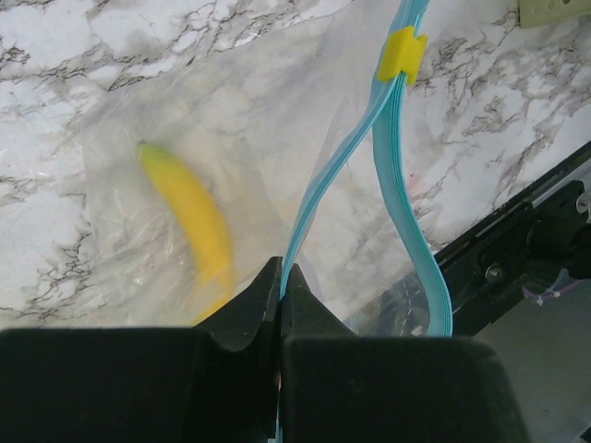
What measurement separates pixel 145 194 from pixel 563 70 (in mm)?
515

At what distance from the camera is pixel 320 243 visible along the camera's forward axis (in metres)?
0.38

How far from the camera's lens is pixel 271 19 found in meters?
0.31

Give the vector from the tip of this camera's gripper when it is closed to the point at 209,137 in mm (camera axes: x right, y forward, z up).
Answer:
(-70, 162, 95)

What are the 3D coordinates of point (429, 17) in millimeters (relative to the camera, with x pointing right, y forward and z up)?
(134, 364, 212)

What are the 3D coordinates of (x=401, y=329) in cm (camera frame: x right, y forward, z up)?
(12.9, 45.0, -13.0)

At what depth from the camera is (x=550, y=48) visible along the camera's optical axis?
1.427 ft

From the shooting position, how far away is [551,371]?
58.9 centimetres

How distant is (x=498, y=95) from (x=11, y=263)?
0.51 meters

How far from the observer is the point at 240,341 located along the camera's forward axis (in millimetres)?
68

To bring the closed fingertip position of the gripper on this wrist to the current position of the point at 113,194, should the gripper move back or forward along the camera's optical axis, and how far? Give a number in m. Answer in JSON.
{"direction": "forward", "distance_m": 0.144}

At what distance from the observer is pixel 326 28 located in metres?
0.33

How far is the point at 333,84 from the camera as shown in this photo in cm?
34.2

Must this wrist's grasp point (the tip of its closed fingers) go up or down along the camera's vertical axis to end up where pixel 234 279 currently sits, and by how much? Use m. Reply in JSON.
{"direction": "down", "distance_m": 0.032}

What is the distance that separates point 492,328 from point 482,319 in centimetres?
3.1

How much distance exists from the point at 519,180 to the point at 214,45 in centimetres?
40.4

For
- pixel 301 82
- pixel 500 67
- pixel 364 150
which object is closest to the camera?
pixel 301 82

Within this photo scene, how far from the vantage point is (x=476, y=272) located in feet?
1.53

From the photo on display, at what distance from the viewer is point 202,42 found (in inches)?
11.52

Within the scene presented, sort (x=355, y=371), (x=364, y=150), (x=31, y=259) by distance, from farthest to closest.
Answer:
(x=364, y=150) → (x=31, y=259) → (x=355, y=371)

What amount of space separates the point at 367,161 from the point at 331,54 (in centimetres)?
10.8

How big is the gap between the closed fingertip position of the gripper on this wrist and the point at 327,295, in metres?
0.25

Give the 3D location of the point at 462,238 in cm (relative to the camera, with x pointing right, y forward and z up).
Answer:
(20.5, 45.0, -1.6)

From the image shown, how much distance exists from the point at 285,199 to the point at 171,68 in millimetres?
149

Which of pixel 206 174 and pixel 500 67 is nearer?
pixel 206 174

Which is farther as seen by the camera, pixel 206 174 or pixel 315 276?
pixel 315 276
